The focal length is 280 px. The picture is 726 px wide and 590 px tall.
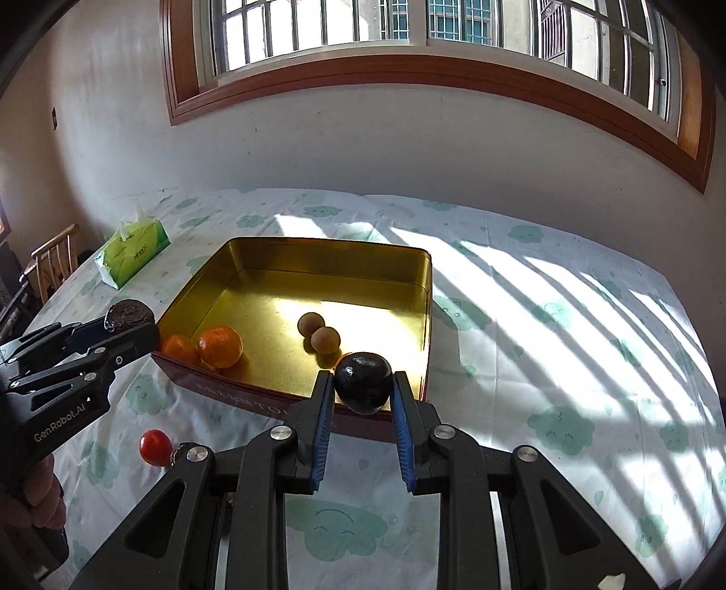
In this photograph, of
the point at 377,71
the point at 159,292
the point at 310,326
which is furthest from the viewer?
the point at 377,71

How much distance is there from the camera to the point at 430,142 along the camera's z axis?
0.49m

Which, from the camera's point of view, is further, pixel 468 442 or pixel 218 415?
pixel 218 415

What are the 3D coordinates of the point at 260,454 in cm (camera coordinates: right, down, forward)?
(-2.8, 4.0, 6.6)

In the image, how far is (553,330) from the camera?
0.25 m

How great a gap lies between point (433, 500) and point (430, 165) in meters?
0.58

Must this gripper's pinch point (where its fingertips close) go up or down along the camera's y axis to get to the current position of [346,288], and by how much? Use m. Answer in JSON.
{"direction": "up", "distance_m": 0.058}

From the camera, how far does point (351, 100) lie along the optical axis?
1.578 feet

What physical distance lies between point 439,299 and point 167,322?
27.9 cm

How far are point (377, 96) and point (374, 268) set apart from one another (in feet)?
1.40

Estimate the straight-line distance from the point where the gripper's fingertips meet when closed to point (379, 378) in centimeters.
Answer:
2.3

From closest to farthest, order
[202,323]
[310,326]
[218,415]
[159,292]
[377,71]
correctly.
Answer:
[218,415]
[310,326]
[202,323]
[159,292]
[377,71]

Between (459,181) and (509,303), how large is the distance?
1.190 ft

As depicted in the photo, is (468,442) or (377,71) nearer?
(468,442)

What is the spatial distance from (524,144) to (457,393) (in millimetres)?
514

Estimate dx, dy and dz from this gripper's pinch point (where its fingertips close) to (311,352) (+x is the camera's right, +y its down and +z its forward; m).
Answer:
(-0.046, 0.003, 0.117)

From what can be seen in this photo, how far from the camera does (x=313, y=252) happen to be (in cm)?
30.2

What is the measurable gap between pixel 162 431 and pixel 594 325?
0.47 meters

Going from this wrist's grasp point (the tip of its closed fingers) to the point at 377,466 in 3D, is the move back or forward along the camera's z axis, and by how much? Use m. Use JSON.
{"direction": "forward", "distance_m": 0.043}

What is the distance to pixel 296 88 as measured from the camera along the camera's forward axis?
0.48m

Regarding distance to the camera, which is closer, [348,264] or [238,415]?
[238,415]

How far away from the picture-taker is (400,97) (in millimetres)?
447

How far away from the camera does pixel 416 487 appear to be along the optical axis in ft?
0.21

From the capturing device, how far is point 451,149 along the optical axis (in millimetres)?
488

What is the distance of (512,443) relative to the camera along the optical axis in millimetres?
174

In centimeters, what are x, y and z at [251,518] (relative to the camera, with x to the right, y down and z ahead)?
(-2.4, 4.6, 4.5)

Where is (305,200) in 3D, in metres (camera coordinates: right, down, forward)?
(-0.105, -0.200, 0.486)
